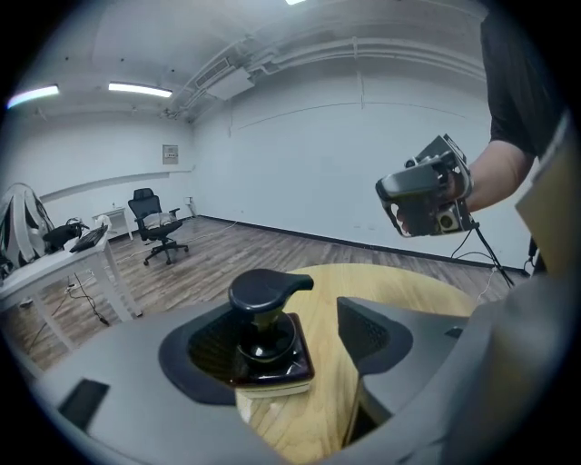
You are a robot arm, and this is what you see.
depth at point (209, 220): 367 centimeters.
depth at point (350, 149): 177 centimeters.
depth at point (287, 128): 208 centimeters.
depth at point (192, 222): 344 centimeters.
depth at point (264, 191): 264 centimeters.
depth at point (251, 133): 240 centimeters.
